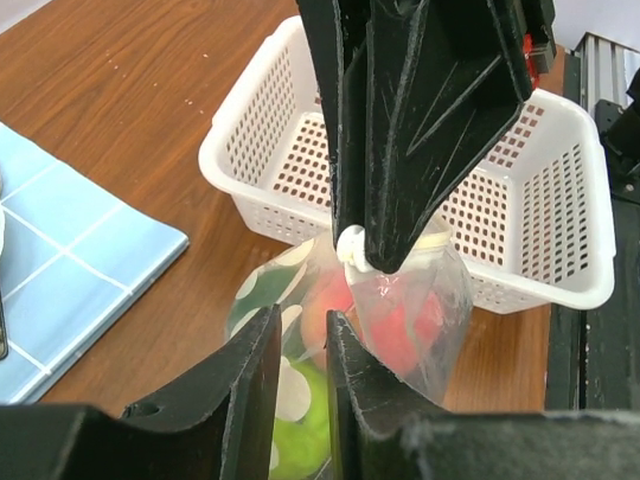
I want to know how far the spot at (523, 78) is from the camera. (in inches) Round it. 6 inches
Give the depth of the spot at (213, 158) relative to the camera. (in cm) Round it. 37 centimeters
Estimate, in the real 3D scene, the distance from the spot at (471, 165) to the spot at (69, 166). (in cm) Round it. 44 centimeters
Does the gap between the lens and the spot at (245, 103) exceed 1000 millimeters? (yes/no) no
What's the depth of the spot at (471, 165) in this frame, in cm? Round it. 16 centimeters
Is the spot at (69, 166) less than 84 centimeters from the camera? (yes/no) yes
